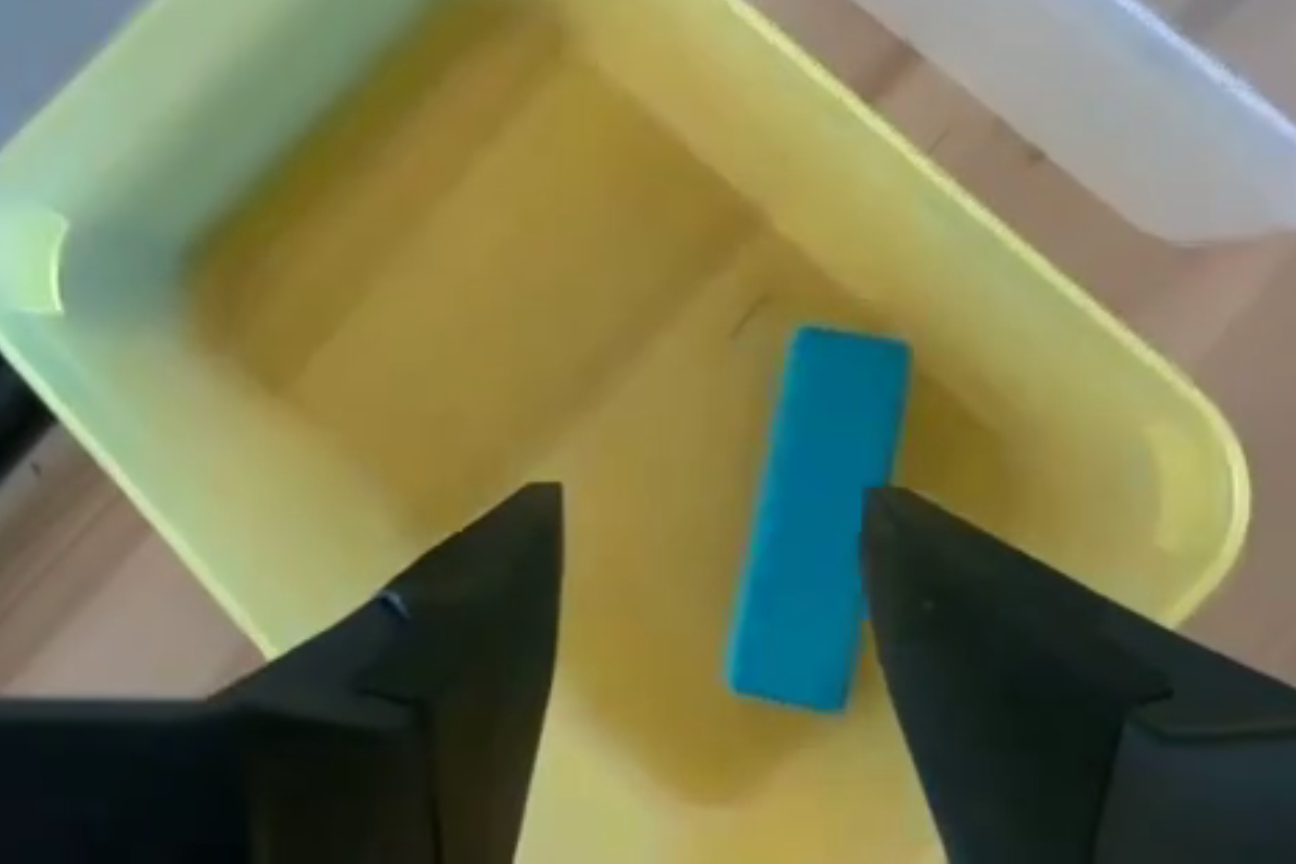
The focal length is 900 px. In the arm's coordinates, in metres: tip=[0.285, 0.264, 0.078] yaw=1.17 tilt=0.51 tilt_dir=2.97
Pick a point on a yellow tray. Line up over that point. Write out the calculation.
Yellow tray: at (256, 283)
Going straight down, the gripper lands at: (745, 520)
Error right in the picture ≈ -0.113 m
Error up in the picture ≈ 0.055 m
Picture right, in the arm's axes = (cos(yaw), sin(yaw)) = (cos(1.17), sin(1.17)) = (0.390, 0.921)
Picture up, in the arm's axes = (-sin(yaw), cos(yaw)) = (-0.921, 0.390)
Move = error right × picture right + error up × picture up = -0.113 × (0.390, 0.921) + 0.055 × (-0.921, 0.390) = (-0.095, -0.083) m
New position = tip + move = (0.285, 0.264) + (-0.095, -0.083) = (0.190, 0.181) m
Length of the move = √((-0.095)² + (-0.083)²) = 0.126 m
Lined up already (within 0.02 m)? 0.126 ≥ 0.02, so no
